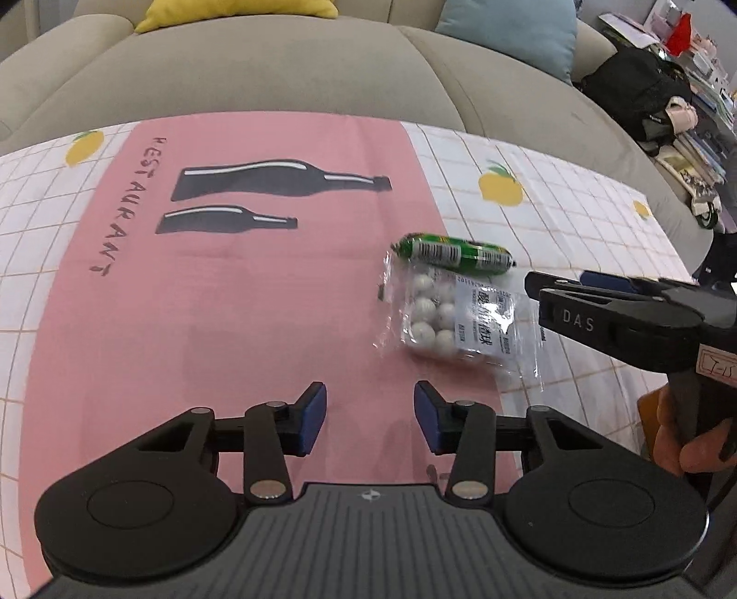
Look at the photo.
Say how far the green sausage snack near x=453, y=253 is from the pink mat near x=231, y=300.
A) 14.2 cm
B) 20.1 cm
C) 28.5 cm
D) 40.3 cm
A
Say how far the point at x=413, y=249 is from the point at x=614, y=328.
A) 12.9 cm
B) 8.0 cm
A
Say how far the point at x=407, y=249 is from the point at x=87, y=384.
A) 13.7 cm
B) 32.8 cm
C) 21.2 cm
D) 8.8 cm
C
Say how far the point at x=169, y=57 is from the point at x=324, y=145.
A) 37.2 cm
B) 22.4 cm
A
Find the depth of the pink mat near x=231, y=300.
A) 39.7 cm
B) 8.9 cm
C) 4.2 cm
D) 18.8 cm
D
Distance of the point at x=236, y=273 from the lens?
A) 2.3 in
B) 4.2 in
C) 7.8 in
C
